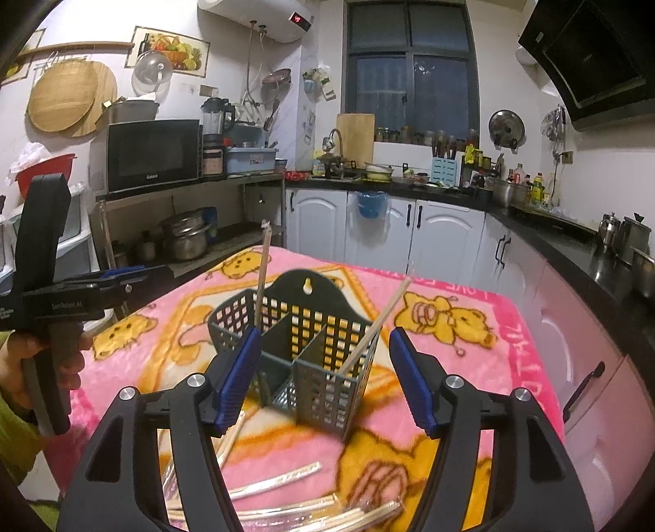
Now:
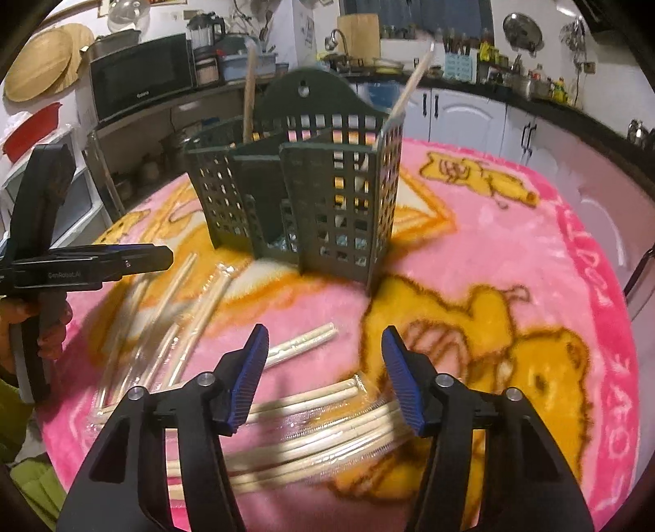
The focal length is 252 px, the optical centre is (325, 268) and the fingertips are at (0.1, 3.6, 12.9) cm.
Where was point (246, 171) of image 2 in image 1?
[261, 358]
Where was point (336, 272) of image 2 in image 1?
[322, 426]
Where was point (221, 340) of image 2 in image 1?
[242, 466]
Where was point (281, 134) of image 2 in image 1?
[286, 318]
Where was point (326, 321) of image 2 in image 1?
[314, 460]
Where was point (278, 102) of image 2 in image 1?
[286, 289]
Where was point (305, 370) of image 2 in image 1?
[300, 490]
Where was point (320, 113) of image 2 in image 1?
[319, 312]
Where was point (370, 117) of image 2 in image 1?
[356, 323]
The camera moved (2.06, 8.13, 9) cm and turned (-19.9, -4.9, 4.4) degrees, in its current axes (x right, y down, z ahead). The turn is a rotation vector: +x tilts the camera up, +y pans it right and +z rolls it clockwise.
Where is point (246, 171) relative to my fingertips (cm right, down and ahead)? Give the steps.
Same point in image 1: (261, 358)
Lens distortion: too large to triangulate
Depth ≈ 17.1 cm
Right of the camera ≈ -5.9 cm
Down from the camera ≈ -7.2 cm
Offset = (right, down, depth) − fingertips = (-5.9, -7.2, 17.1) − (0.1, 3.6, 12.9) = (-6.0, -10.8, 4.2) cm
Would closing now pinch that exact spot? no
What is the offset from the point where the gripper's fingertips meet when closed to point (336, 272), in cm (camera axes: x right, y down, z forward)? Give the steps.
Same point in image 1: (322, 426)
Lens distortion: too large to triangulate
Depth ≈ 19.9 cm
Right of the camera = (x − centre x) × depth ÷ focal length = (336 − 325) × 19.9 ÷ 252 = 0.9 cm
Down from the camera = (y − centre y) × depth ÷ focal length = (272 − 268) × 19.9 ÷ 252 = 0.3 cm
Offset = (right, down, depth) − fingertips = (0.9, 0.3, 19.9) − (0.1, 3.6, 12.9) = (0.8, -3.3, 7.0) cm
Would closing now pinch that exact spot? no
